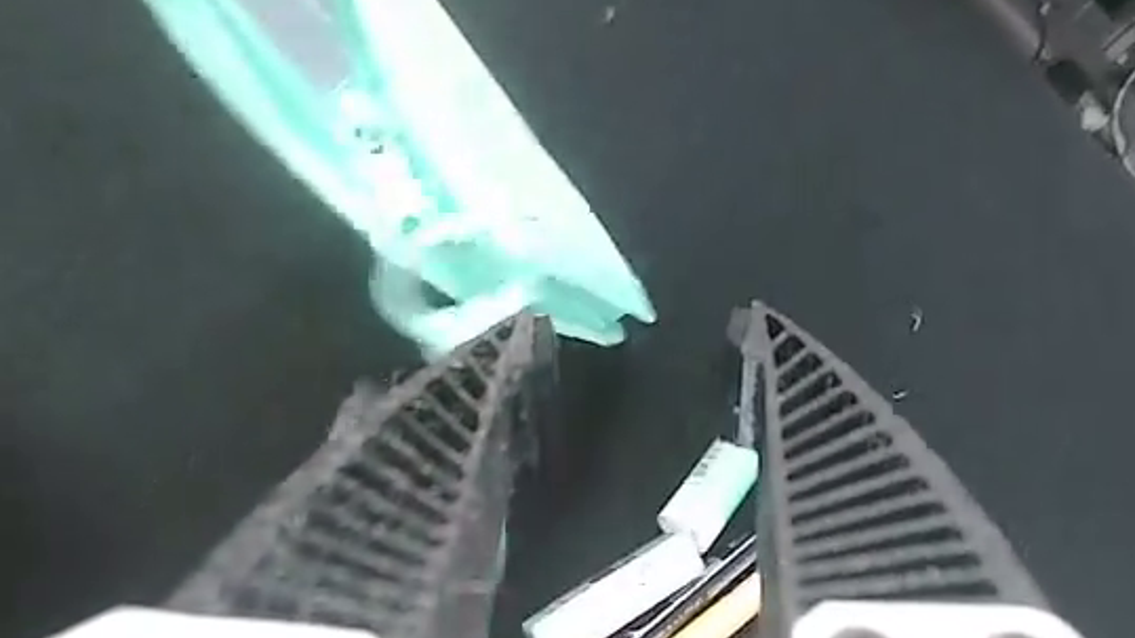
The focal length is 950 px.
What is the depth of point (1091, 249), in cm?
44.9
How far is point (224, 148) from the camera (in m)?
0.334
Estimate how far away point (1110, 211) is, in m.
0.462
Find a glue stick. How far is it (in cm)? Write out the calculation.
Location: (710, 491)
Edges: (687, 475), (735, 510)
Span in the image = sqrt((735 - 687)^2 + (510 - 475)^2) = 59 px
Physical span ≈ 2.1 cm
Depth = focal length * physical span / span in the image = 950 * 2.1 / 59 = 33.8 cm
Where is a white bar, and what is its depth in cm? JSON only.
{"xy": [611, 594], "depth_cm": 31.7}
